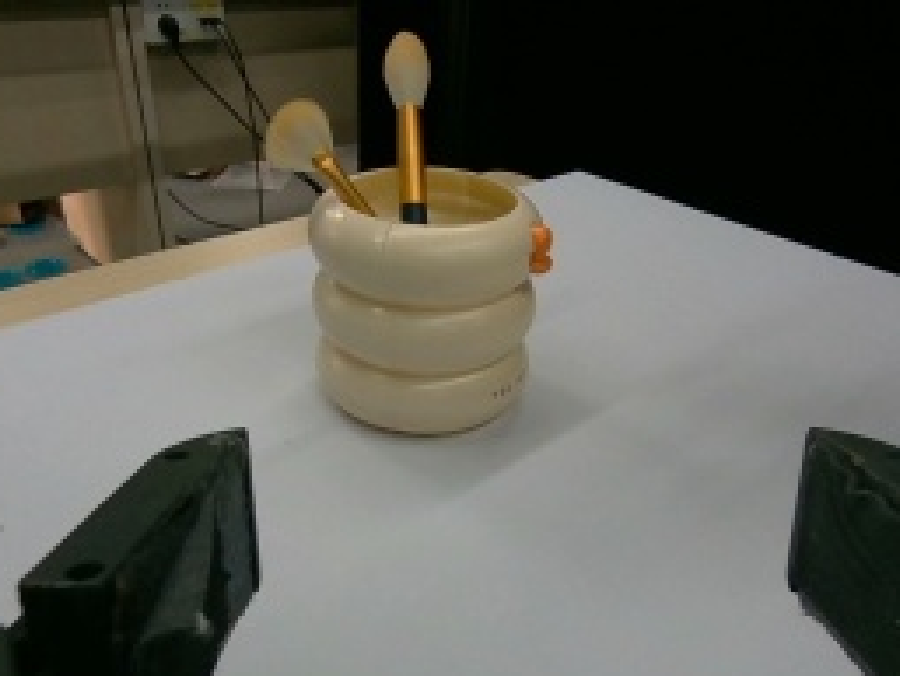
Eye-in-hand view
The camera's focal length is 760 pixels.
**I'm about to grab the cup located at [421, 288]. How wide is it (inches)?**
I'd say 4 inches.

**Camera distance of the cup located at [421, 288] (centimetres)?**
Approximately 30 centimetres.

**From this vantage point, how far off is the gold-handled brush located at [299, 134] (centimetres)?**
Roughly 31 centimetres from the viewpoint.

